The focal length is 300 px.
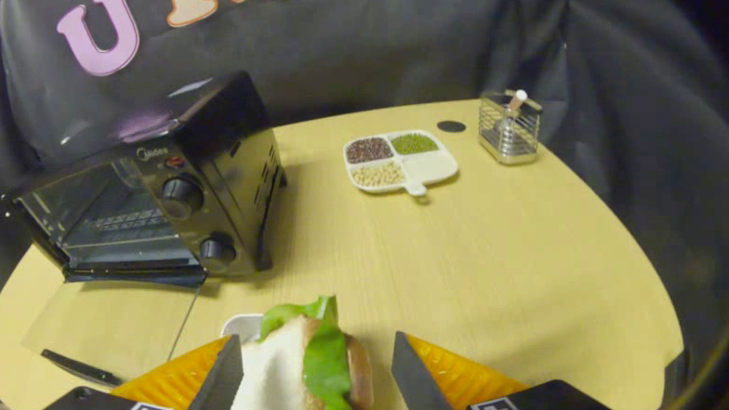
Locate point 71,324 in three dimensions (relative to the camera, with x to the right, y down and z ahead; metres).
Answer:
(-0.370, 0.174, 0.221)

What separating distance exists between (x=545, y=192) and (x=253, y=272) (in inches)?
14.64

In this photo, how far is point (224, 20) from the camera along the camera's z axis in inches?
18.69

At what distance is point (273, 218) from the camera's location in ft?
1.176

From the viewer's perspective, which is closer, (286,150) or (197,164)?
(197,164)

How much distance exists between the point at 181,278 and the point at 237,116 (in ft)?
0.661

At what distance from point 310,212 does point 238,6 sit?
52.1cm

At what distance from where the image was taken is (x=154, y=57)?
50.5cm

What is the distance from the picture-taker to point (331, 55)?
549mm

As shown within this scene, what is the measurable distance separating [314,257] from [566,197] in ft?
1.112

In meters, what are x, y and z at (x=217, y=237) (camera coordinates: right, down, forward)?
(-0.127, 0.032, 0.241)

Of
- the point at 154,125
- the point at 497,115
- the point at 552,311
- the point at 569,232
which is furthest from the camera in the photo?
the point at 497,115

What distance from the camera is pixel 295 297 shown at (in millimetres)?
270

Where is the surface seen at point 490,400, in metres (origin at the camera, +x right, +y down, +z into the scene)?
(0.046, 0.073, 0.076)

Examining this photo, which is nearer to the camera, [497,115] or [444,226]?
[444,226]

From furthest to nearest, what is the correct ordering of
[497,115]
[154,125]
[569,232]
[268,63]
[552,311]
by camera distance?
[268,63] > [497,115] > [569,232] > [552,311] > [154,125]

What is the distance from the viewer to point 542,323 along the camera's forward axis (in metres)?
0.229

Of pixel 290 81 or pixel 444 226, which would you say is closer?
pixel 444 226

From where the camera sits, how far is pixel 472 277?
0.902 ft

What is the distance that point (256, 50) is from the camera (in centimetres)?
53.4

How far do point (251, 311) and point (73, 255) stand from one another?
0.290 metres

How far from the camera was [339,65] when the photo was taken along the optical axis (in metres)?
0.564

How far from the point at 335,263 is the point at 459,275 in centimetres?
12.4
